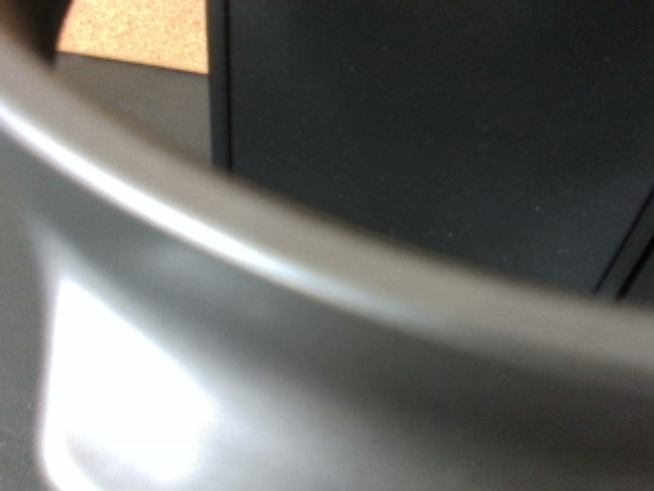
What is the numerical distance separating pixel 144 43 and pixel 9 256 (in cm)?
23.5

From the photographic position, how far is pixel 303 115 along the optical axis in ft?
0.528

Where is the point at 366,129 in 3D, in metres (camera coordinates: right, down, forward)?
(0.007, -0.029, 0.160)

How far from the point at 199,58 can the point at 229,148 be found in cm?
35.8

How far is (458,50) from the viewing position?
142mm

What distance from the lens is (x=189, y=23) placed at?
48.2 cm

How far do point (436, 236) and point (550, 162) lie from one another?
38mm

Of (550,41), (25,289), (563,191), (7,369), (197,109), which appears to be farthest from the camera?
(197,109)

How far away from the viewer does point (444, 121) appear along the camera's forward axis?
154 millimetres

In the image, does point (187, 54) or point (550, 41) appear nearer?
point (550, 41)

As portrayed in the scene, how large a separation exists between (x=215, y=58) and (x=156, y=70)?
1.267ft

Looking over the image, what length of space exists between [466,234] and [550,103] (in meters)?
0.045

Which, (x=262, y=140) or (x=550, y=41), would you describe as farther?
(x=262, y=140)

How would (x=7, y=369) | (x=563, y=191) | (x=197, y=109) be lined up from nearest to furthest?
(x=563, y=191) → (x=7, y=369) → (x=197, y=109)

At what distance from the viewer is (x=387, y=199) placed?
17.4 centimetres

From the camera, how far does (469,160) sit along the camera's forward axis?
0.160m

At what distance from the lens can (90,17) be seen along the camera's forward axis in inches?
19.46

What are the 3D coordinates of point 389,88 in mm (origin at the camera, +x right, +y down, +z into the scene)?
(12, -37, 151)

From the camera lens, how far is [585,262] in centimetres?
17.5

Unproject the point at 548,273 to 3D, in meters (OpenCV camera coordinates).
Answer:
(0.061, 0.008, 0.180)

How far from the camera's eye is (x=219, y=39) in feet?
0.496

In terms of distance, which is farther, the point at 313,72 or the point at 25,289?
the point at 25,289
